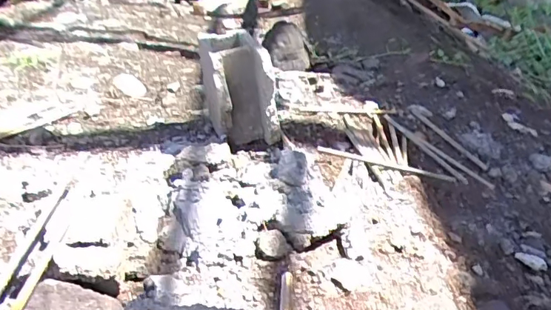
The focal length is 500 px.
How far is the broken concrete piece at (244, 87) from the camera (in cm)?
100.3
